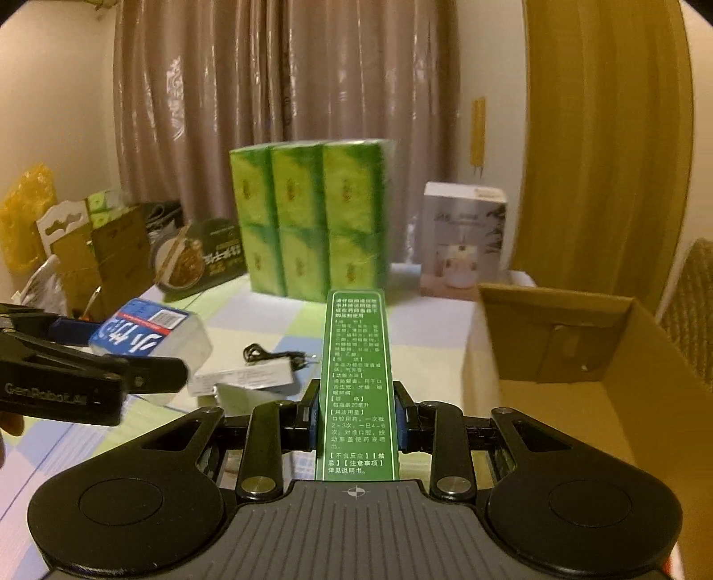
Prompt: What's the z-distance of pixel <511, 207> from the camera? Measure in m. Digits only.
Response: 0.648

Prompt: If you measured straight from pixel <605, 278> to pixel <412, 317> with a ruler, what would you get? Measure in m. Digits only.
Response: 0.530

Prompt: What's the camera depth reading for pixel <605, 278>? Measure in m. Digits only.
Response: 0.632

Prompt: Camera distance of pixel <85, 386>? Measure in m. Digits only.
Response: 0.101

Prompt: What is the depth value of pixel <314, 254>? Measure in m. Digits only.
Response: 0.516

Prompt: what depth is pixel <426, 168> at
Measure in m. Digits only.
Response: 1.303

